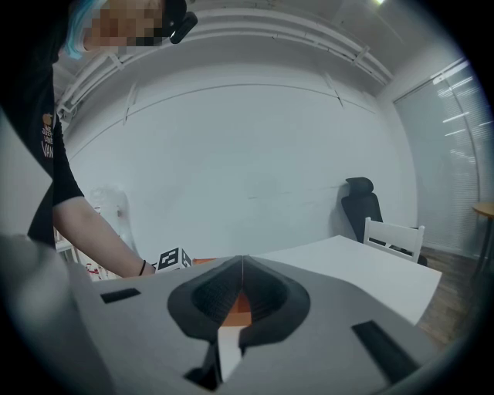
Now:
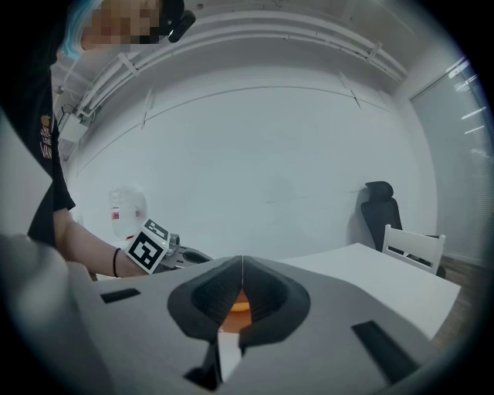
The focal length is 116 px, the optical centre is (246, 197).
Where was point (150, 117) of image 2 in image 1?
[133, 112]
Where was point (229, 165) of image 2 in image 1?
[212, 161]
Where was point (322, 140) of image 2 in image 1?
[304, 138]
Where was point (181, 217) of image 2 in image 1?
[163, 215]
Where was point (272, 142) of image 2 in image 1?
[256, 139]
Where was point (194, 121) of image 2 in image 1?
[178, 117]
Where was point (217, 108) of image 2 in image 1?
[201, 104]
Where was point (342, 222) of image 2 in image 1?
[323, 216]
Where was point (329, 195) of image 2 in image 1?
[310, 191]
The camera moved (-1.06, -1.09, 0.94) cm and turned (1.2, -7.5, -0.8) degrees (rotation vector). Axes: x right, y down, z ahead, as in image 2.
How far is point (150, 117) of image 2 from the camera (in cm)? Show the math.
In image 1: (133, 112)
Lens distortion: too large to triangulate
Depth by eye ≈ 94.6 cm
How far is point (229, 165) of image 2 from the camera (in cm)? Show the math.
In image 1: (212, 161)
Lens distortion: small
Corrected for the turn = (212, 161) rotated by (-1.2, 7.5, 0.8) degrees = (229, 164)
Parallax in y = 164 - 165 = -1 px, too small to triangulate
Depth by eye ≈ 85.2 cm
